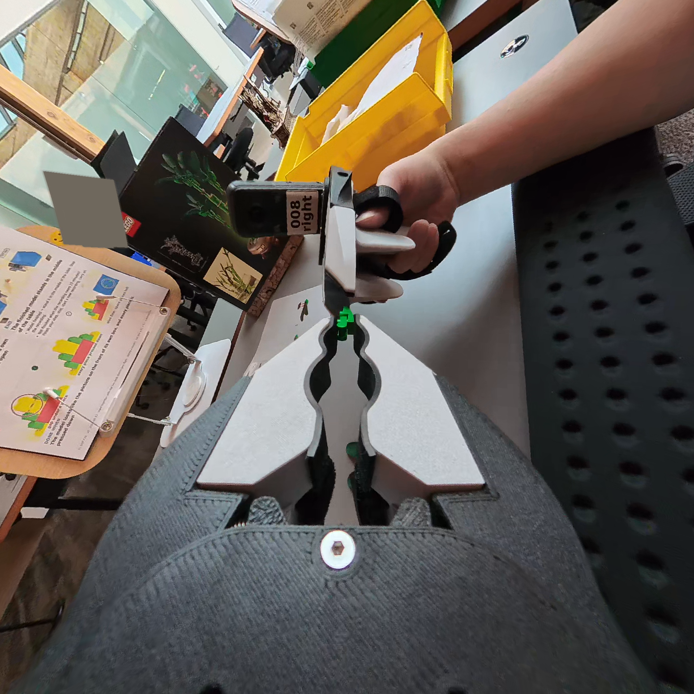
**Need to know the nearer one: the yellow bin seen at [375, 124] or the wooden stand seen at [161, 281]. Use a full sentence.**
The yellow bin seen at [375, 124] and the wooden stand seen at [161, 281] differ in depth, and the closer of them is the yellow bin.

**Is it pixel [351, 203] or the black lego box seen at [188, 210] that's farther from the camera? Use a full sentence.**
Given pixel [351, 203] and the black lego box seen at [188, 210], the farther one from the lens is the black lego box seen at [188, 210].

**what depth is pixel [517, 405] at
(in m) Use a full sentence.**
In this image, the depth of pixel [517, 405] is roughly 0.228 metres.

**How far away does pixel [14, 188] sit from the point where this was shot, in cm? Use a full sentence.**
Pixel [14, 188] has a depth from the camera of 303.8 centimetres.

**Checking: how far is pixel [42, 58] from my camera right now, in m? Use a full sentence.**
The z-distance from the camera to pixel [42, 58] is 3.349 metres.

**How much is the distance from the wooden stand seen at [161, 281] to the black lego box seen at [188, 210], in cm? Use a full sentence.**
A straight line from the wooden stand seen at [161, 281] to the black lego box seen at [188, 210] would be 13.7 centimetres long.

